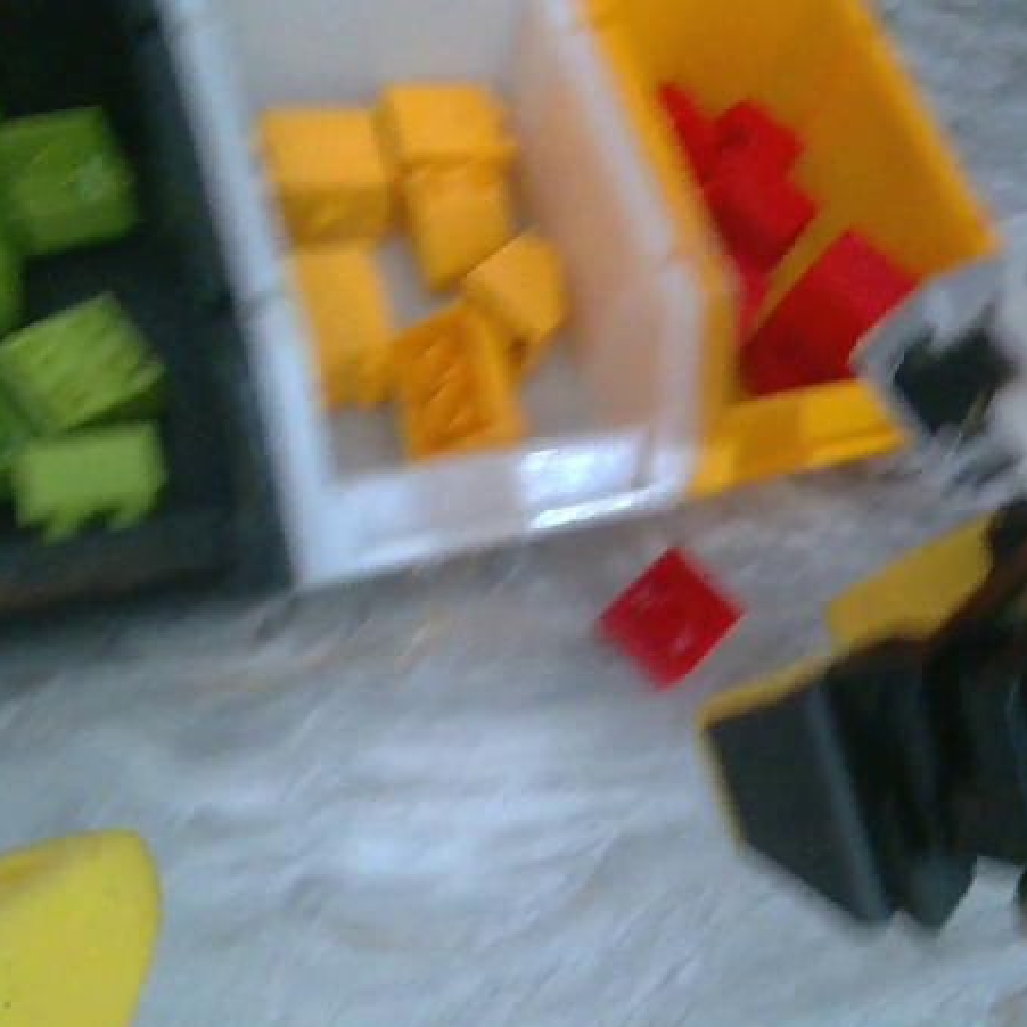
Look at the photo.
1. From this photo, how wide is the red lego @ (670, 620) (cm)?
3.5 cm
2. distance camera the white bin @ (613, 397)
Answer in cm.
29.7 cm
